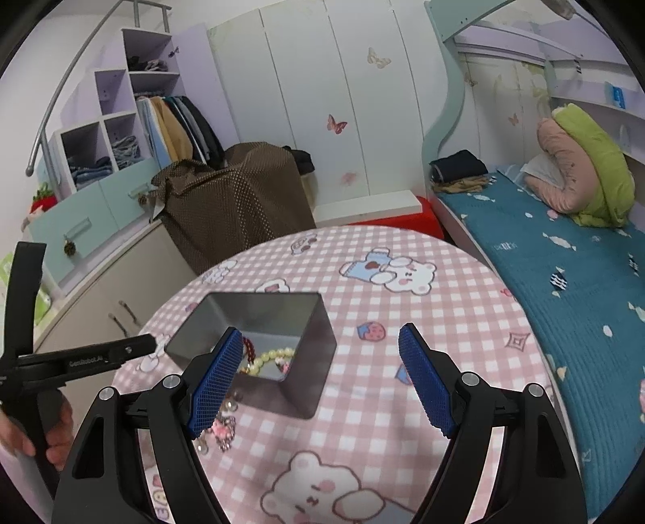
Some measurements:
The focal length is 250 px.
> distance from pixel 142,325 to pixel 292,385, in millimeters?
About 895mm.
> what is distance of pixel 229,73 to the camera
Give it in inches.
It's roughly 46.2in from the lens.
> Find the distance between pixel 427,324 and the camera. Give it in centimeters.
Looks like 24.0cm.
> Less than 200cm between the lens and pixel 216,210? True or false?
True
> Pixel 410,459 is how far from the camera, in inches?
I'd estimate 5.3in.
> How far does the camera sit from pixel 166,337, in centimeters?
33.1cm or so.
